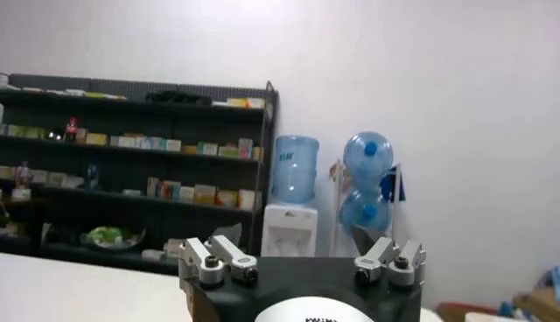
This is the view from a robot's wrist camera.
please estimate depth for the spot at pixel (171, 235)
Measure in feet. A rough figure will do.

approx. 7 ft

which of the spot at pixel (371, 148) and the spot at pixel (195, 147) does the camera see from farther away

the spot at pixel (195, 147)

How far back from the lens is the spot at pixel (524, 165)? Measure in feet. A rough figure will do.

approx. 6 ft

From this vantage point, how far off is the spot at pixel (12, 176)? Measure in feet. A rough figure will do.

approx. 7 ft

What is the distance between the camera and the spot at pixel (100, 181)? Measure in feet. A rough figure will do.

approx. 7 ft

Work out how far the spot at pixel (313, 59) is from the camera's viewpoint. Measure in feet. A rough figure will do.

approx. 7 ft

